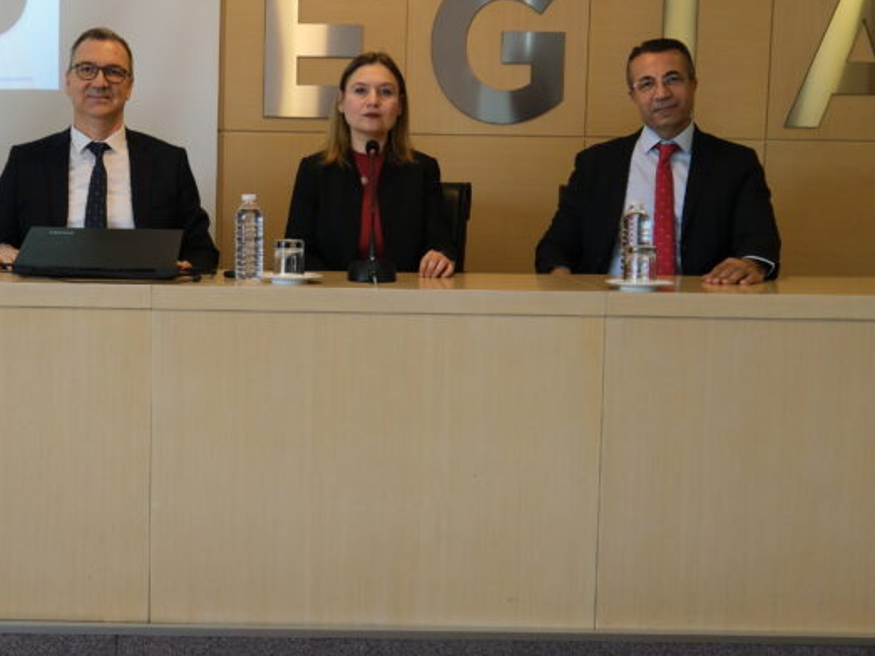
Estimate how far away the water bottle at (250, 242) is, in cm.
288.0
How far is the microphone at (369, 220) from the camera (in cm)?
290.7
